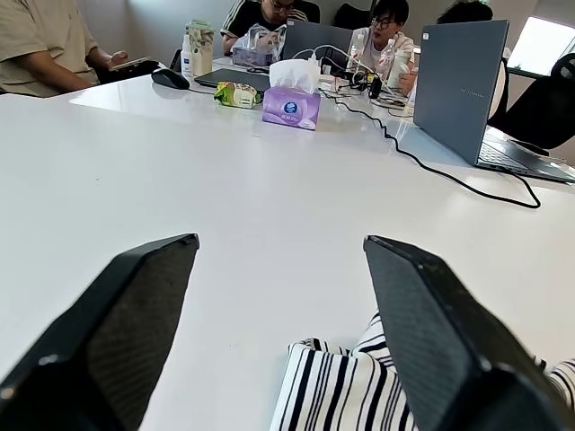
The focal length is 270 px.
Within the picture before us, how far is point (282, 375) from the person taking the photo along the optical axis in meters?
0.165

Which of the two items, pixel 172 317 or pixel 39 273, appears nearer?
pixel 172 317

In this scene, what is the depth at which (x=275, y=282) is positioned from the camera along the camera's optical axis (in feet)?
0.737

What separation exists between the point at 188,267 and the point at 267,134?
0.487 m

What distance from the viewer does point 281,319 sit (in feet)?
0.648

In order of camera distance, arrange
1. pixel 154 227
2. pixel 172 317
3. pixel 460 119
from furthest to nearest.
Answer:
pixel 460 119, pixel 154 227, pixel 172 317

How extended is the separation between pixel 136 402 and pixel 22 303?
179mm

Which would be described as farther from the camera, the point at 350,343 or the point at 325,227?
the point at 325,227

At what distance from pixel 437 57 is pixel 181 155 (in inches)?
25.85

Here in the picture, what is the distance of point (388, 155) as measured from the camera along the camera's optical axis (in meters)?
0.545

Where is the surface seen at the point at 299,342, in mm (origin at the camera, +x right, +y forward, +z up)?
(7, 180, -74)

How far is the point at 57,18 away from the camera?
3.118 ft

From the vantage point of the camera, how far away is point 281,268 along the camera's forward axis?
0.782 ft

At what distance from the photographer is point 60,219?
243 millimetres

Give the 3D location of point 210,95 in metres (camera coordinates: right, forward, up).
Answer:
(-0.209, 0.723, 0.360)

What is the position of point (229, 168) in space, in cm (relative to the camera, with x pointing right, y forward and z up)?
(-8.4, 38.1, 8.8)

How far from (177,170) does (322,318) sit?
0.267 metres

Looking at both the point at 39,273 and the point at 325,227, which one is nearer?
the point at 39,273

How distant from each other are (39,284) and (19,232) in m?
0.070

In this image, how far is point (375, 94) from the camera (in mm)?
1170

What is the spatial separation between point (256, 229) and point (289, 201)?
0.073 metres

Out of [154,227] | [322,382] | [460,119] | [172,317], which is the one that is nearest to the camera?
[172,317]

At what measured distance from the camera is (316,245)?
272mm
